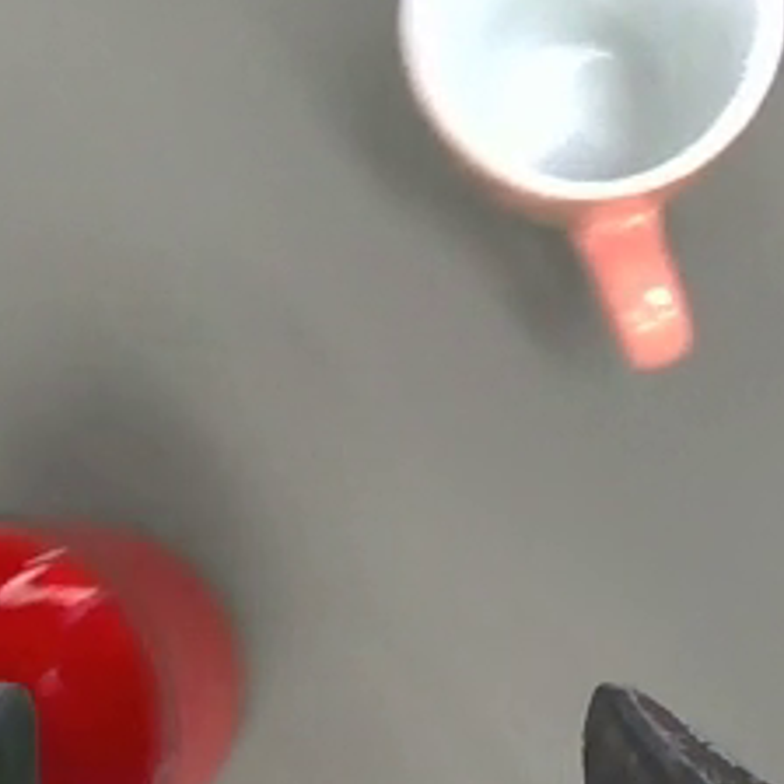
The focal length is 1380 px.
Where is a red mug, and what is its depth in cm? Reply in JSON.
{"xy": [99, 726], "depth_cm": 28.4}
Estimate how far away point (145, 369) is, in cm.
35.6
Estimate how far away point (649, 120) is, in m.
0.335
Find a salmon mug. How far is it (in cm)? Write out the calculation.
Position in the image: (596, 8)
Endpoints: (396, 21), (743, 131)
Size in pixels = sqrt((743 - 396)**2 + (131 - 21)**2) = 364 px
Real size ~ 6.8 cm
Depth = focal length * real size / size in pixels = 1380 * 6.8 / 364 = 25.8 cm
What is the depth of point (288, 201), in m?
0.351
